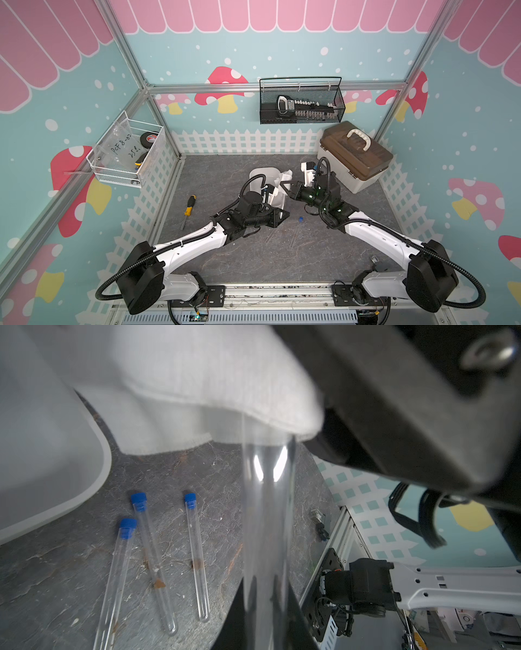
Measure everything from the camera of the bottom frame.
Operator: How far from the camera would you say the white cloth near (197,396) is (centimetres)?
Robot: about 4 cm
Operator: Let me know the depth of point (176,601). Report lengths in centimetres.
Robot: about 22 cm
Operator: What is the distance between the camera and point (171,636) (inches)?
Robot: about 8 in
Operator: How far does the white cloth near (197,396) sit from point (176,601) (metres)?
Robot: about 0.26 m
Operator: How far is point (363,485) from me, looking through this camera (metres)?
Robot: about 0.60 m
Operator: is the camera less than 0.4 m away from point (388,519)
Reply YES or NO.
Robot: NO
